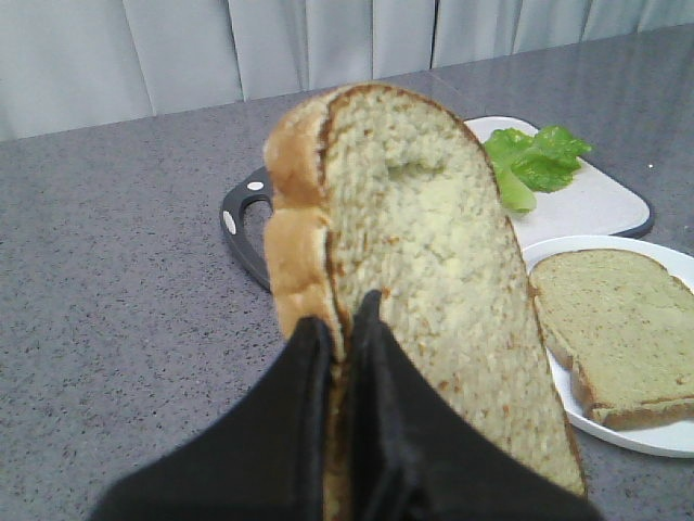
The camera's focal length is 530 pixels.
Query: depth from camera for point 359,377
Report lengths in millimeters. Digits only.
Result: 103
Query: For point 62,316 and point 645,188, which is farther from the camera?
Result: point 645,188
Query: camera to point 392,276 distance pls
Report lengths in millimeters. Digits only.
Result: 137
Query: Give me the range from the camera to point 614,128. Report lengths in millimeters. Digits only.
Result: 609
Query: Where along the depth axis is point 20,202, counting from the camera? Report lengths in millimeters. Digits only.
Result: 526
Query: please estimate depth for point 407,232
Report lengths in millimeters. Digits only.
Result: 147
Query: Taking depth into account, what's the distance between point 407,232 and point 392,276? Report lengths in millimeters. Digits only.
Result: 16
